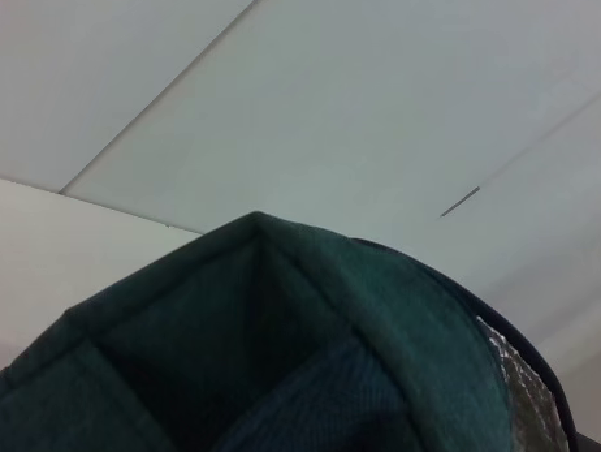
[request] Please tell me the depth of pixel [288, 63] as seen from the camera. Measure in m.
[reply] It's about 0.46 m away.
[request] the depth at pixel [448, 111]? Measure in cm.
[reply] Roughly 59 cm from the viewpoint.
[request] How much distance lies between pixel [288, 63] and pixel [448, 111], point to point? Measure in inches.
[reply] My estimate is 7 in.
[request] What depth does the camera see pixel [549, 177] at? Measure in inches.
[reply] Looks like 31 in.
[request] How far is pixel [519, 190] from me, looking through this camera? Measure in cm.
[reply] The camera is 77 cm from pixel [519, 190].
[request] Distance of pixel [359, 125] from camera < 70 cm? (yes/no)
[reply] yes
